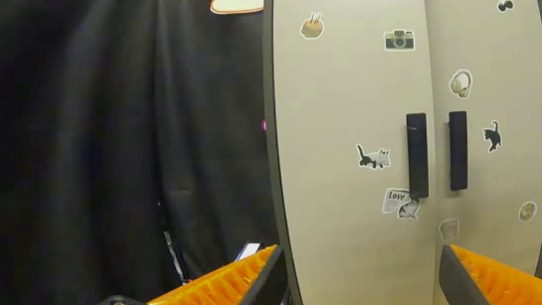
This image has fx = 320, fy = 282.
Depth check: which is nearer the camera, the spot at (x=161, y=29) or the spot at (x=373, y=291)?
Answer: The spot at (x=373, y=291)
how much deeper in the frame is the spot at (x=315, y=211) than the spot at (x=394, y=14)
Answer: 0.087 metres
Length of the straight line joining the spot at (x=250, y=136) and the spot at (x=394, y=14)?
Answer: 0.543 metres
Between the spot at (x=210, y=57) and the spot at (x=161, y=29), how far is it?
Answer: 0.188 metres
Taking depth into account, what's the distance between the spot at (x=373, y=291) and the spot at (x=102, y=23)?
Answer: 0.856 metres
